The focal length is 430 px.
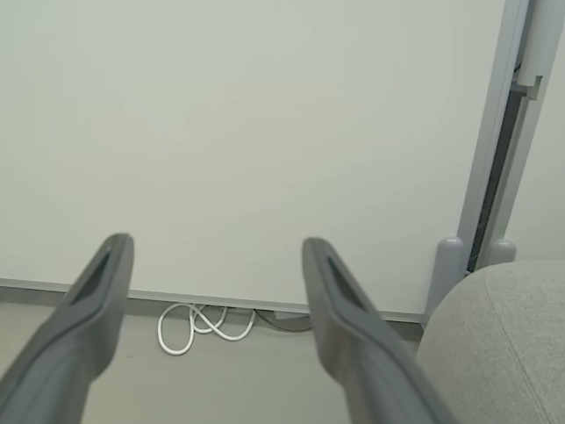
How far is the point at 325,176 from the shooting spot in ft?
2.406

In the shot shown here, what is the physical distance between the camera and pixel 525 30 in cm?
64.2

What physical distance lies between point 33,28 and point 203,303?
58.1cm

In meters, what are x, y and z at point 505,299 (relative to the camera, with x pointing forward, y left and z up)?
(0.436, -0.210, -0.084)

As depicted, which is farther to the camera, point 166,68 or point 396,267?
point 396,267

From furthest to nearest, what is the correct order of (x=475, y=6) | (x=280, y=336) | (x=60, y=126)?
(x=280, y=336)
(x=60, y=126)
(x=475, y=6)

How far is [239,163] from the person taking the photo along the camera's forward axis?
2.401 ft

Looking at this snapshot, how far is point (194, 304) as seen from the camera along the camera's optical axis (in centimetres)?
93.8

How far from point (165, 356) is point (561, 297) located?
64.2 centimetres

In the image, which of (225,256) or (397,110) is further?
(225,256)

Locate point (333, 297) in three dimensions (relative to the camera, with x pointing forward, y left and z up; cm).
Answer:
(8.7, -1.0, -1.7)

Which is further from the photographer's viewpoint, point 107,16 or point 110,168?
point 110,168

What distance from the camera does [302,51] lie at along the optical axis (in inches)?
25.82

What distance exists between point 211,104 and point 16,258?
55.1 centimetres

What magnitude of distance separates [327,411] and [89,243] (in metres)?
0.543

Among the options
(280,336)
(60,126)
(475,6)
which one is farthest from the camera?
(280,336)

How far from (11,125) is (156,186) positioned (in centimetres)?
28.9

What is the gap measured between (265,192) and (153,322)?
39.0cm

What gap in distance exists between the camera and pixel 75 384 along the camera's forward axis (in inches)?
2.70

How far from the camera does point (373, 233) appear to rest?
77.0 centimetres

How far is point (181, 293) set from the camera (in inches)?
33.49

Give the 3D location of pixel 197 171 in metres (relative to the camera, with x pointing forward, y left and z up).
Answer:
(0.743, 0.150, 0.071)

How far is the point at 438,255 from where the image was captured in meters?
0.779
